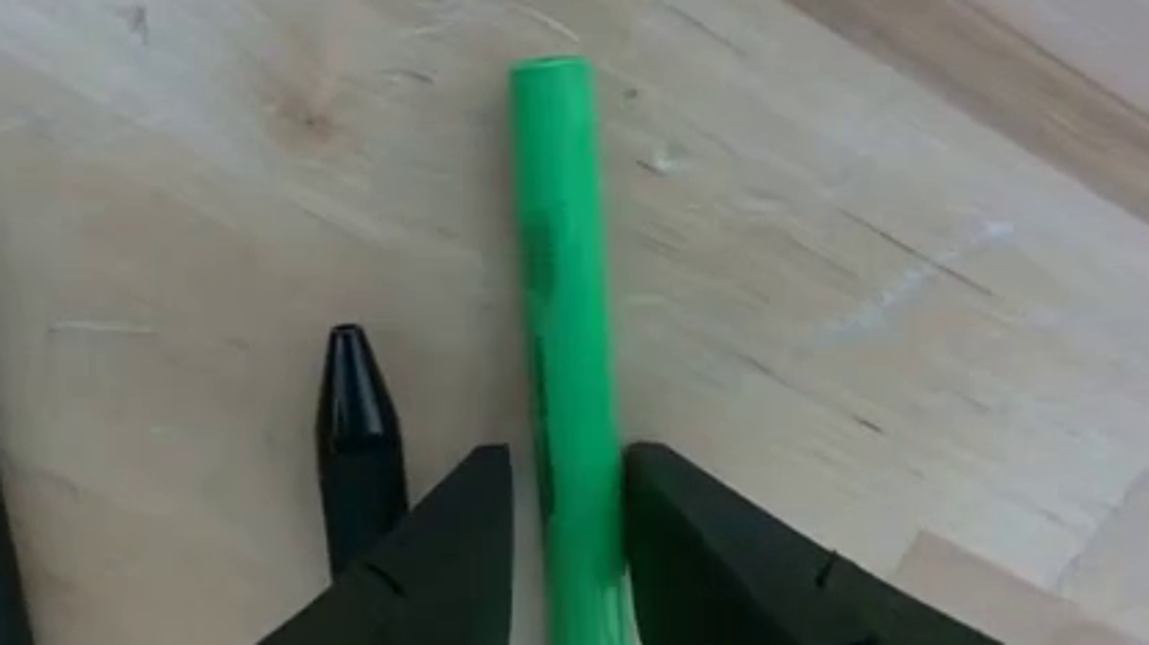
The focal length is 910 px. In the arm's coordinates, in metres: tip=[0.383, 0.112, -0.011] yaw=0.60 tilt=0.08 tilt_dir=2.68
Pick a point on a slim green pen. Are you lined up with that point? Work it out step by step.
Slim green pen: at (557, 292)
Going straight down, the gripper lands at: (581, 495)
Error right in the picture ~ -0.003 m
Error up in the picture ~ 0.026 m
Picture right, in the arm's axes = (cos(yaw), sin(yaw)) = (cos(0.60), sin(0.60)) = (0.825, 0.565)
Picture up, in the arm's axes = (-sin(yaw), cos(yaw)) = (-0.565, 0.825)
Move = error right * picture right + error up * picture up = -0.003 * (0.825, 0.565) + 0.026 * (-0.565, 0.825) = (-0.017, 0.020) m
Target = tip + move = (0.383, 0.112) + (-0.017, 0.020) = (0.366, 0.132) m
Length of the move = sqrt((-0.017)**2 + 0.020**2) = 0.026 m
Lined up (within 0.02 m)? 0.026 >= 0.02, so no
